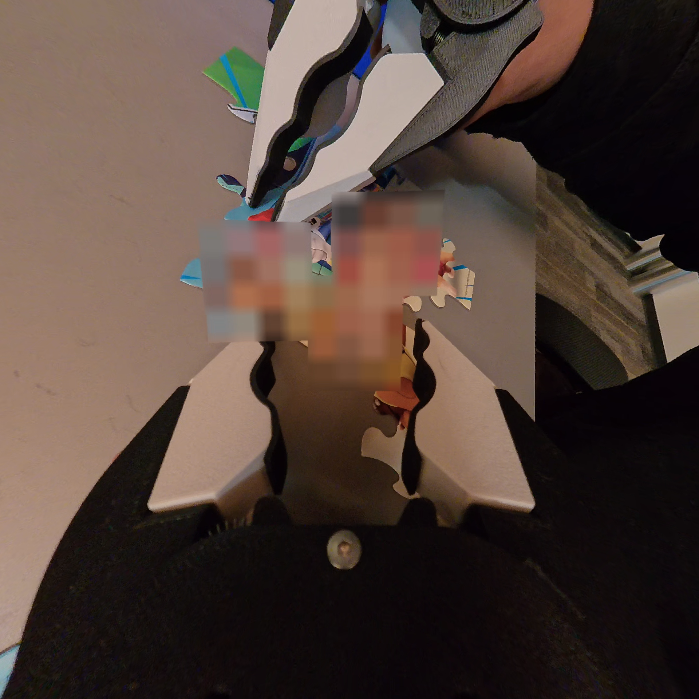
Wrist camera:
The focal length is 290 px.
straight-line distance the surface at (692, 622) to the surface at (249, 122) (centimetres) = 36.7
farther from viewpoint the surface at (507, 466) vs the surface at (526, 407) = surface at (526, 407)
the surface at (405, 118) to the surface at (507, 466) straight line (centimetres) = 13.4
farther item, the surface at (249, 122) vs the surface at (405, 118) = surface at (249, 122)
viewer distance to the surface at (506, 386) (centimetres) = 22.2
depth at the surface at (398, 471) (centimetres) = 16.0
